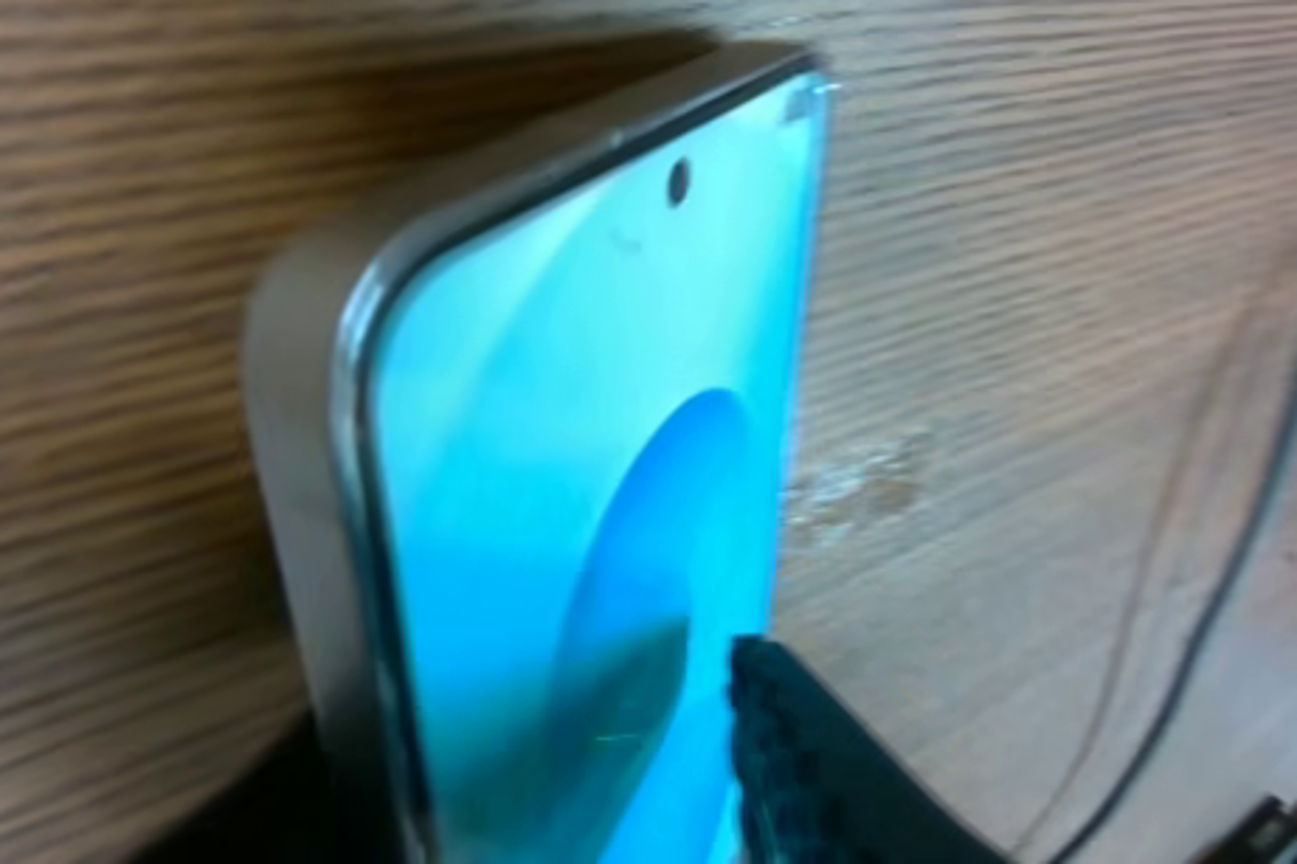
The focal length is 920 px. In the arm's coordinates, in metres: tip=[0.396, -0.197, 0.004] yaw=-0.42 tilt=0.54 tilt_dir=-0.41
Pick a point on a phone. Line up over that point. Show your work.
Phone: pixel (519, 356)
Where the gripper would land: (589, 682)
Error right in the picture ≈ -0.011 m
Error up in the picture ≈ 0.044 m
Picture right, in the arm's axes = (cos(yaw), sin(yaw)) = (cos(-0.42), sin(-0.42)) = (0.913, -0.408)
Picture up, in the arm's axes = (-sin(yaw), cos(yaw)) = (0.408, 0.913)
Move = error right · picture right + error up · picture up = -0.011 · (0.913, -0.408) + 0.044 · (0.408, 0.913) = (0.008, 0.045) m
New position = tip + move = (0.396, -0.197) + (0.008, 0.045) = (0.404, -0.152) m
Distance to move = √(0.008² + 0.045²) = 0.046 m
Lined up before the move (within 0.02 m)? 0.046 ≥ 0.02, so no
